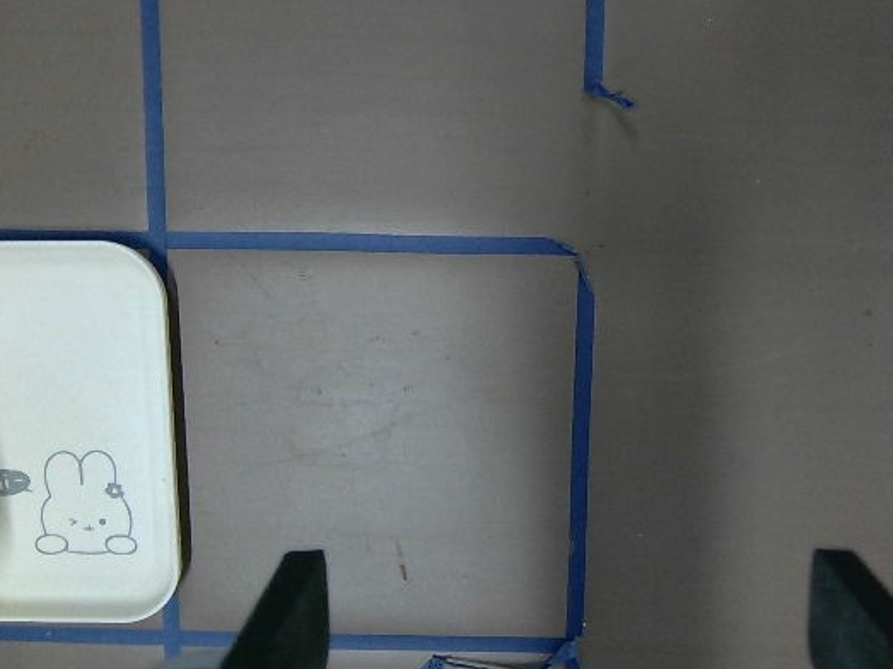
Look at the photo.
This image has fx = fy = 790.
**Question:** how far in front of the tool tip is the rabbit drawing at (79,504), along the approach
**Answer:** 28.8 cm.

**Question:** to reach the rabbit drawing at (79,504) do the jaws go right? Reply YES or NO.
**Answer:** NO.

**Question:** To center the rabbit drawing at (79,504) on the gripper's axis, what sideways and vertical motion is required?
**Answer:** Left: 26.9 cm, then down: 10.6 cm.

